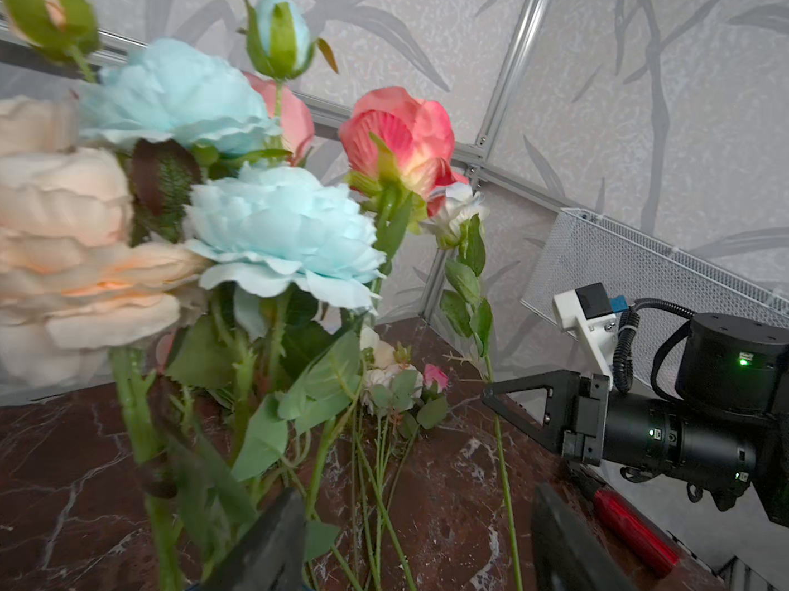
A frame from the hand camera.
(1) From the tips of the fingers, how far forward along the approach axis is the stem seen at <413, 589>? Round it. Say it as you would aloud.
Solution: sixteen centimetres
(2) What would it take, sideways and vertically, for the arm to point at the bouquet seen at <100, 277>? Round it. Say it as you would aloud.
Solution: left by nine centimetres, up by four centimetres
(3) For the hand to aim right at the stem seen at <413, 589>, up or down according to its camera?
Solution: down
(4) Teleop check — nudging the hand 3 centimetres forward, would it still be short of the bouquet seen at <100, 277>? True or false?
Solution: true
